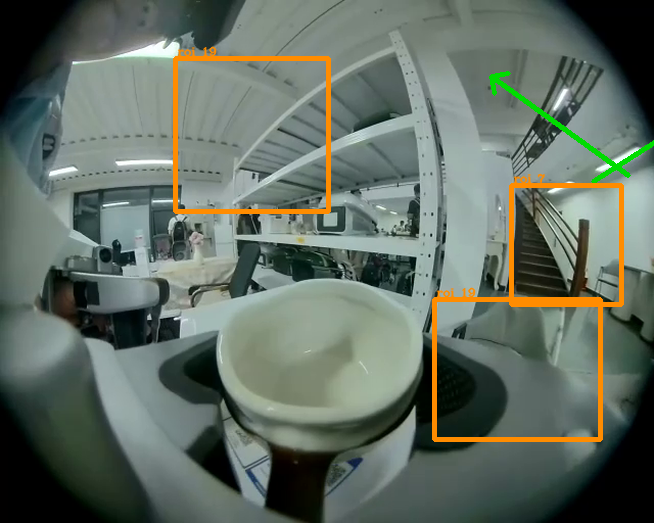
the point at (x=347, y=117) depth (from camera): 33.0 in.
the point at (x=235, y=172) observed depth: 63.8 in.
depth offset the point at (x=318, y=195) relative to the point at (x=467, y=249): 34.5 in.
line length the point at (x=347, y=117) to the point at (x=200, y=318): 51.1 in.
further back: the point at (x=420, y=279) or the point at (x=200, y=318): The point at (x=420, y=279).
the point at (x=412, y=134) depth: 17.4 in.
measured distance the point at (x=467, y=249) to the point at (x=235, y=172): 91.0 in.
